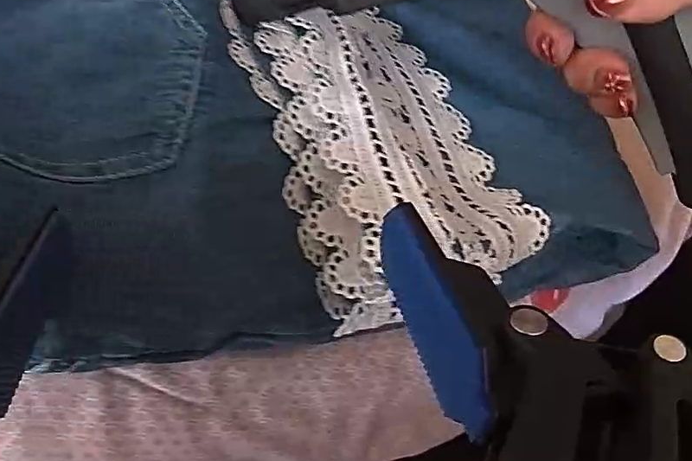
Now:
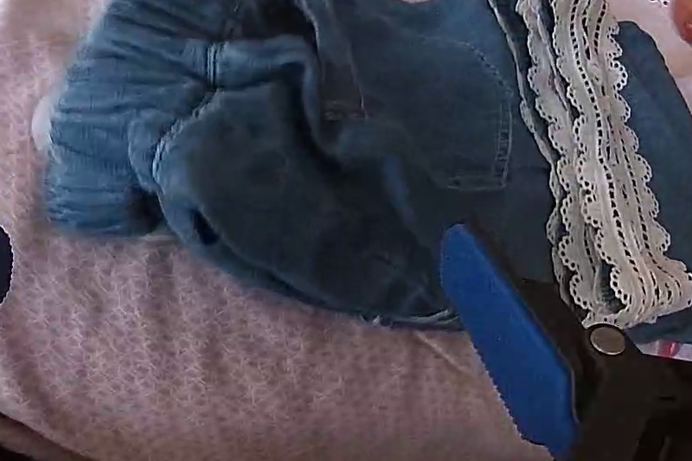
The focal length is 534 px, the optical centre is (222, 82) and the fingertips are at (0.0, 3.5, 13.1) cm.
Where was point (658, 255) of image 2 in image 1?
[475, 188]
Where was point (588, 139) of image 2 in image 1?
[328, 59]
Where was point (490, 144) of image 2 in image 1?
[158, 106]
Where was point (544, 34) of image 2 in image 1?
out of view
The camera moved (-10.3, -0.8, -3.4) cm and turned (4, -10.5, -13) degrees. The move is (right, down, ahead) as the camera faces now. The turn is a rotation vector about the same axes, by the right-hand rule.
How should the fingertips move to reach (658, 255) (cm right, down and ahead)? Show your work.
In image 1: (475, 188)
Lens distortion: too large to triangulate
Estimated depth: about 18.0 cm
Right of the camera: about 20.8 cm
Down from the camera: about 8.3 cm
Offset = (right, down, depth) - fingertips = (20.8, 8.3, 18.0) - (0.0, 3.5, 13.1) = (20.8, 4.8, 4.9) cm
Is that point where the fingertips would close? no
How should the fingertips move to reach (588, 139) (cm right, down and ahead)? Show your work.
In image 1: (328, 59)
Lens distortion: too large to triangulate
Estimated depth: about 21.0 cm
Right of the camera: about 17.5 cm
Down from the camera: about 2.8 cm
Offset = (right, down, depth) - fingertips = (17.5, 2.8, 21.0) - (0.0, 3.5, 13.1) = (17.5, -0.7, 7.9) cm
Is that point where the fingertips would close? no
